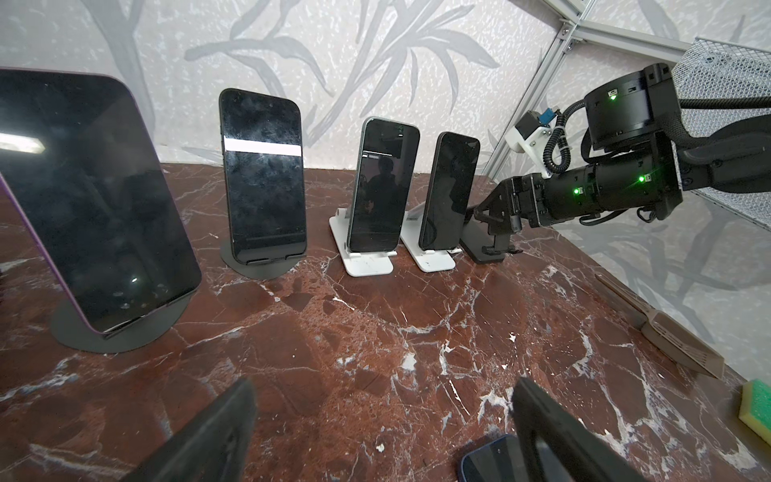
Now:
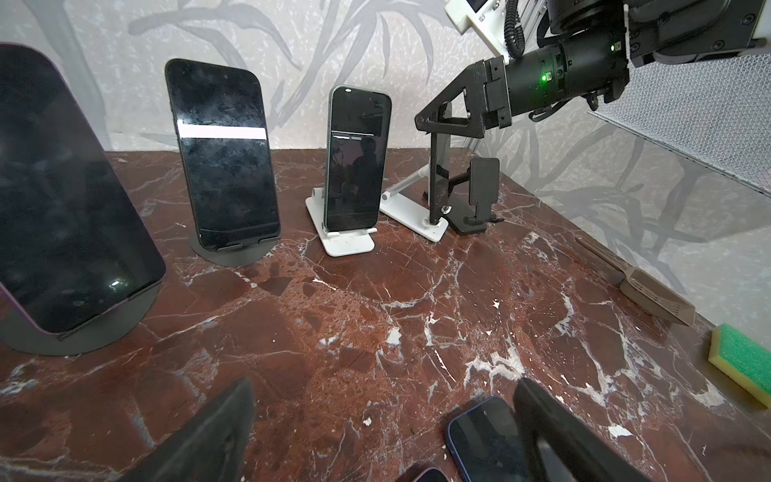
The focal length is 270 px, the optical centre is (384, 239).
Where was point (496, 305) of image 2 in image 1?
[513, 338]
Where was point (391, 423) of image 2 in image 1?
[404, 452]
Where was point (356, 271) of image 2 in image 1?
[374, 292]
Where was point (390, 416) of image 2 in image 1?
[402, 444]
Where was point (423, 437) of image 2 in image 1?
[435, 469]
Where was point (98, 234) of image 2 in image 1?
[149, 243]
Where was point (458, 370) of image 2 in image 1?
[472, 403]
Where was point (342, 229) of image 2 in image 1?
[364, 250]
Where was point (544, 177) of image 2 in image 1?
hidden
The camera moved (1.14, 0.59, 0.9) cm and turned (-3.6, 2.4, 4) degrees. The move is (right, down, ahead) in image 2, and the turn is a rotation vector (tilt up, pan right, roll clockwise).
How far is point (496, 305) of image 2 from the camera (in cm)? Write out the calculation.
Same point in image 1: (513, 338)
Lens distortion: small
Without the rotation = (513, 338) rotated by (3.6, -2.4, -4) degrees = (503, 309)
Parallax in x = 503 − 496 = 7 px, too small to triangulate
Depth ≈ 35.3 cm
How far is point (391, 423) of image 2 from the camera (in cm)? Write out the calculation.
Same point in image 1: (404, 452)
Lens distortion: small, but non-square pixels can throw off triangulation
Depth ≈ 21.7 cm
